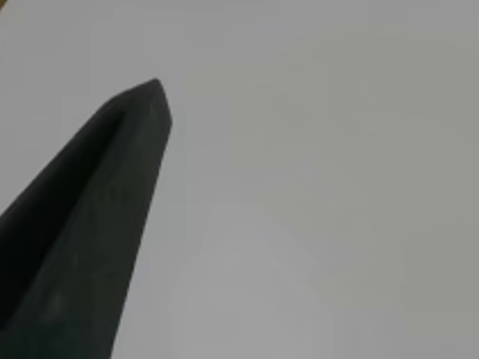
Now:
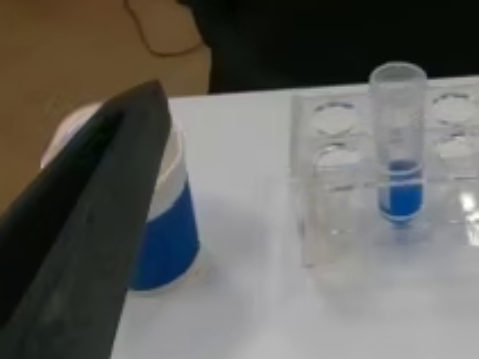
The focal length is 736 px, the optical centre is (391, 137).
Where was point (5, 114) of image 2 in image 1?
hidden
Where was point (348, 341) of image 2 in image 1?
out of view
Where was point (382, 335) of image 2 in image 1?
out of view
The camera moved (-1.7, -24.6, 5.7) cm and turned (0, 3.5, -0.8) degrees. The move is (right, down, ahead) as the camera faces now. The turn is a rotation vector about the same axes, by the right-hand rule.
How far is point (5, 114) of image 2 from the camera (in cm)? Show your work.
In image 1: hidden, so can't triangulate
Estimated depth ≈ 169.0 cm
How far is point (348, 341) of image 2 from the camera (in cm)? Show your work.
In image 1: out of view, so can't triangulate
Estimated depth ≈ 40.9 cm
